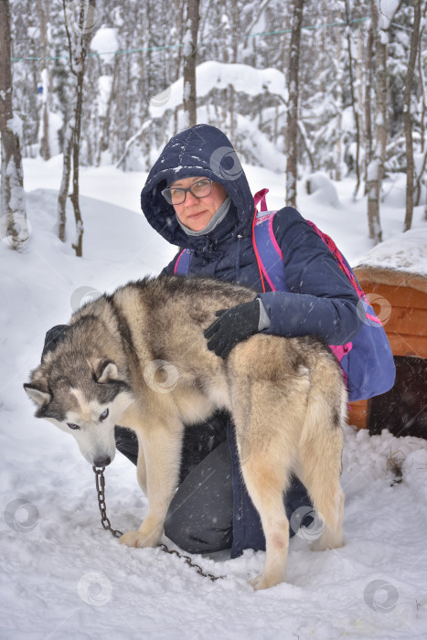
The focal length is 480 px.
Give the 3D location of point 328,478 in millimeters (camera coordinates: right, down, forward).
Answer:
(553, 761, 2326)

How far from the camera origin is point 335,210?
13.7 meters

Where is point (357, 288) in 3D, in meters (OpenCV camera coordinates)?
(0.85, -0.19, 2.88)

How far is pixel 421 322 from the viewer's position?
3.81 metres

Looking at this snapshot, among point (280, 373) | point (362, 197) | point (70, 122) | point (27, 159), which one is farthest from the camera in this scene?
point (27, 159)

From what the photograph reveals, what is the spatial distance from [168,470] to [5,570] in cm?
100

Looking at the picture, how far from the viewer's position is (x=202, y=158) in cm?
293

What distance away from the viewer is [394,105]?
58.4 ft

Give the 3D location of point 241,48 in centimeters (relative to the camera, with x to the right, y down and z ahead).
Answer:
(133, -1270, 2270)

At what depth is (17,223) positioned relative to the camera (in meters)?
6.82

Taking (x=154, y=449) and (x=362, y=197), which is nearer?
(x=154, y=449)

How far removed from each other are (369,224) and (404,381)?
22.4 ft

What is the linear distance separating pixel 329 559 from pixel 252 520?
46cm

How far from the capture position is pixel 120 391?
2.73 meters

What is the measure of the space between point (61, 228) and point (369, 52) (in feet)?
34.0

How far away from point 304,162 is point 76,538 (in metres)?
30.1

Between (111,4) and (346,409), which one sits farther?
(111,4)

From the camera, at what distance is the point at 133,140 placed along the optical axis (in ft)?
60.7

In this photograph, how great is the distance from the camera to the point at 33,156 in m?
33.0

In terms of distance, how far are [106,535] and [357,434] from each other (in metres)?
2.28

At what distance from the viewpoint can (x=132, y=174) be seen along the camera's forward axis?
17.3m

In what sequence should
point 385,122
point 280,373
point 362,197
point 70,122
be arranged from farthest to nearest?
1. point 362,197
2. point 385,122
3. point 70,122
4. point 280,373

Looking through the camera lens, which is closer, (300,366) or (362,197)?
(300,366)
